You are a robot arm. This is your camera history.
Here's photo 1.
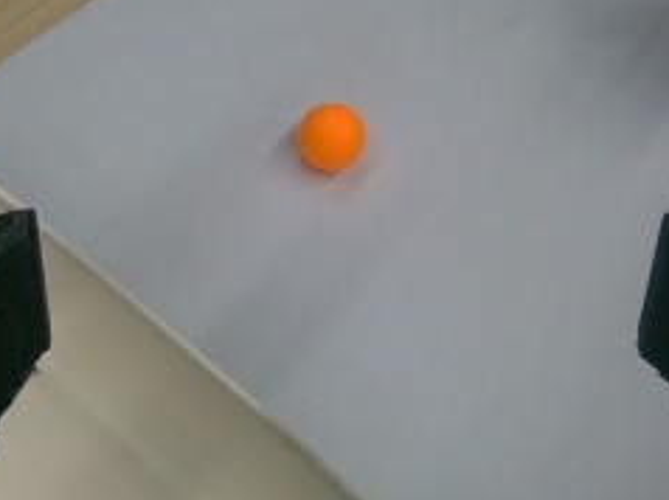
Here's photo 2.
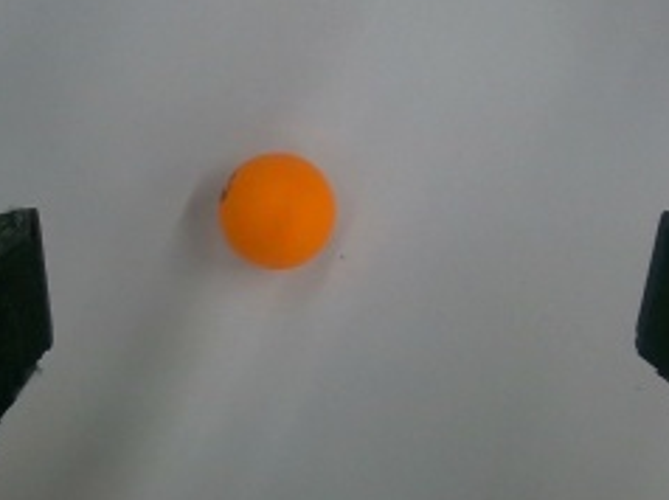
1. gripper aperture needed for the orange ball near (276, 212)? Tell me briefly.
The true width of the orange ball near (276, 212) is 0.040m.
